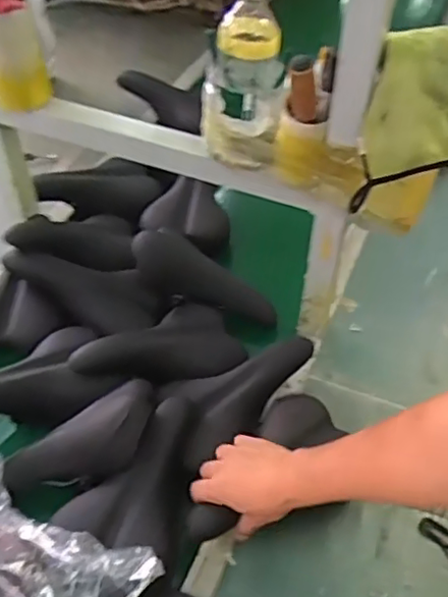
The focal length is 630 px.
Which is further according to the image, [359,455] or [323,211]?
[323,211]

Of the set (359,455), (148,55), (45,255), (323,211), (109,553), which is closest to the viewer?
(359,455)

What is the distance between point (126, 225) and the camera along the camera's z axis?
114.7 cm

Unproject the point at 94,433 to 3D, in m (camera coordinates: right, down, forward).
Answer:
(-0.160, 0.170, 0.784)

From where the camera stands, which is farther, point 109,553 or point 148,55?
point 148,55

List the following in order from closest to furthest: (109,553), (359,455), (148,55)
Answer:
1. (359,455)
2. (109,553)
3. (148,55)

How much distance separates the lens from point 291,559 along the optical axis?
773 millimetres

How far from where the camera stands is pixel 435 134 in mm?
697

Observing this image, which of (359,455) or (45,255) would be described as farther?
(45,255)

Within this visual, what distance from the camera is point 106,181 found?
1.21m

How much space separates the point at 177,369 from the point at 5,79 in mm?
470

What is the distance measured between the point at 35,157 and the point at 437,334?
2.940 feet

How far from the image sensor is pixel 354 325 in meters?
1.03

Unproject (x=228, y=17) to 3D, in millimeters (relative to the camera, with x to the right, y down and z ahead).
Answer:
(8, -317, 743)

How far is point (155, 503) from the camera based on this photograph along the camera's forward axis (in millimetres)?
762

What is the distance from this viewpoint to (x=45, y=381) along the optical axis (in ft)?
2.86

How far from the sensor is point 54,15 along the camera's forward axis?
6.362ft

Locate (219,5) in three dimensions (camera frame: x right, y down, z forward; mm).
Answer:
(-5, -791, 1782)

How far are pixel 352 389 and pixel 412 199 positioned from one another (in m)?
0.30

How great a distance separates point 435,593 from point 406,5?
6.672ft

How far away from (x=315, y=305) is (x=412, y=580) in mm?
422

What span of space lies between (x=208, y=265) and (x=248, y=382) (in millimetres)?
246

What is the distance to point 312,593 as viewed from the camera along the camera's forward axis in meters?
0.74
